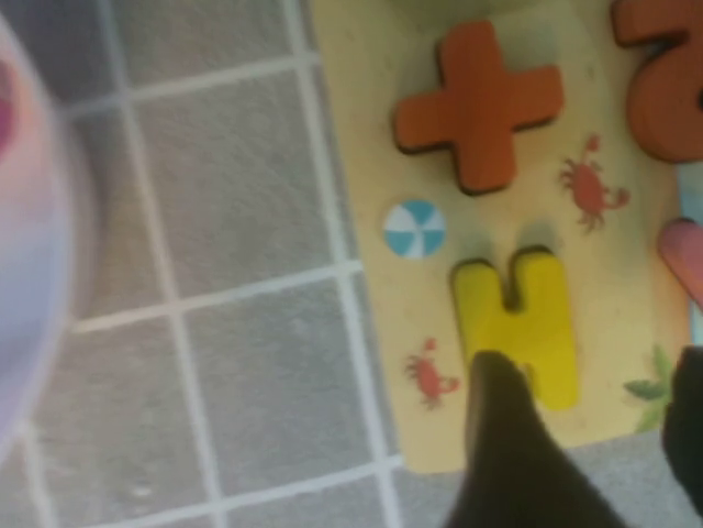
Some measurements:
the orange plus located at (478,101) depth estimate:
0.138 metres
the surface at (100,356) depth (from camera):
0.152 metres
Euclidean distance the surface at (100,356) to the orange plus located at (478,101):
0.101 metres
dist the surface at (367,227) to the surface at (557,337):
0.048 metres
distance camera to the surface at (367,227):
0.150 metres
